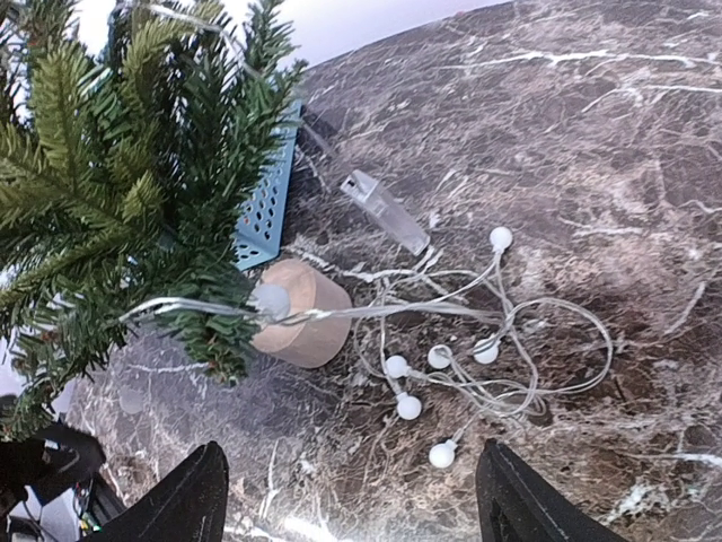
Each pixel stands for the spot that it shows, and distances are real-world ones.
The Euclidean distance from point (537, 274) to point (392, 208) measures 4.3 in.
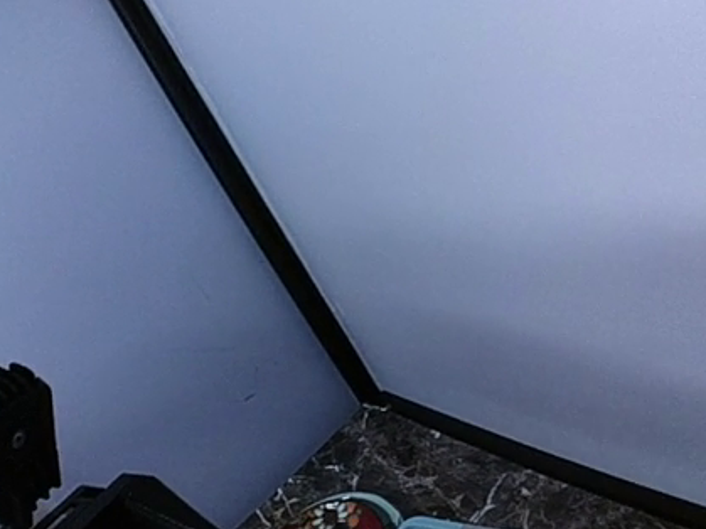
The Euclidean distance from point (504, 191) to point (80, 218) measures 19.2 in.
